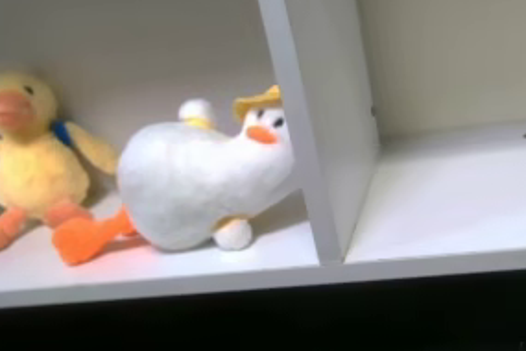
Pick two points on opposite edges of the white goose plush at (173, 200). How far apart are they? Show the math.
True size ≈ 7.4 cm
Opposite edges: (161, 124), (181, 248)
Apparent size = √((181 − 161)² + (248 − 124)²) = 126 px
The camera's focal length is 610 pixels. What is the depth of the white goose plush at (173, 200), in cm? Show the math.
Distance from the camera = focal length × true size / apparent size = 610 × 7.4 / 126 = 35.8 cm
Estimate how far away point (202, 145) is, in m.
0.344
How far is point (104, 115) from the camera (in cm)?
48.2
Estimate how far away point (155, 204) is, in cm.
34.9
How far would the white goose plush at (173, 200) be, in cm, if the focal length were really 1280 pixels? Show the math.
Distance from the camera = focal length × true size / apparent size = 1280 × 7.4 / 126 = 75.2 cm
